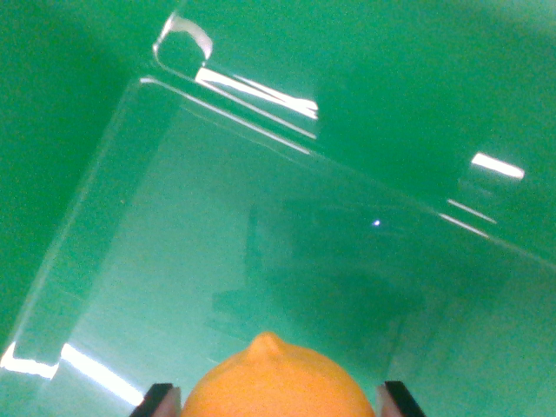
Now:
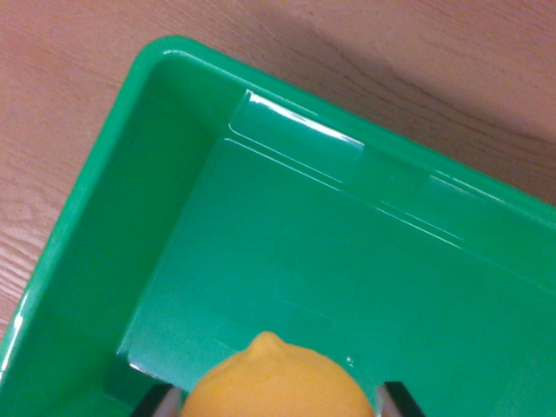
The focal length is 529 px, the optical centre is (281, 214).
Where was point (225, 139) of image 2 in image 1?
[142, 80]
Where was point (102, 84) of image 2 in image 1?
out of view
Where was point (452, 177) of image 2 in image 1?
out of view
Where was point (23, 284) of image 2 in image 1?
out of view
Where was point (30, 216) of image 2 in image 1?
out of view
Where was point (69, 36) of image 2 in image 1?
out of view
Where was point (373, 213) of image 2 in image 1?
[433, 224]
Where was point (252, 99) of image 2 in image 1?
out of view
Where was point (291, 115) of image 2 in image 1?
out of view
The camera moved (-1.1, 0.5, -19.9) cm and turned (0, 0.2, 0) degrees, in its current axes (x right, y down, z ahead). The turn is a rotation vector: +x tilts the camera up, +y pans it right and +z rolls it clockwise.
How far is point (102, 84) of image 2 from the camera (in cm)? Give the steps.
Match in image 1: out of view, so can't triangulate
Estimated depth ≈ 43.2 cm
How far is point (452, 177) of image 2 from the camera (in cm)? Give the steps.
Match in image 1: out of view, so can't triangulate
Estimated depth ≈ 28.4 cm
